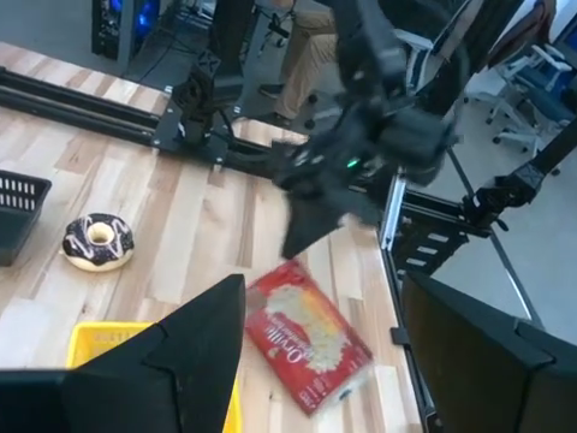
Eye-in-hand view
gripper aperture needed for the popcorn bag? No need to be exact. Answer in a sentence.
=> The true width of the popcorn bag is 107 millimetres.
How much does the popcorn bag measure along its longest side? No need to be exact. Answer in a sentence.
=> Taking its longest dimension, the popcorn bag measures about 178 millimetres.
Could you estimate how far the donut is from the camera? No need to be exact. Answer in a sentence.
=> The donut is at a depth of 469 millimetres.
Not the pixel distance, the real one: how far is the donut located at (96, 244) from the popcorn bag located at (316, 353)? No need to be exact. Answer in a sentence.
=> The distance separating the donut located at (96, 244) and the popcorn bag located at (316, 353) is roughly 296 millimetres.
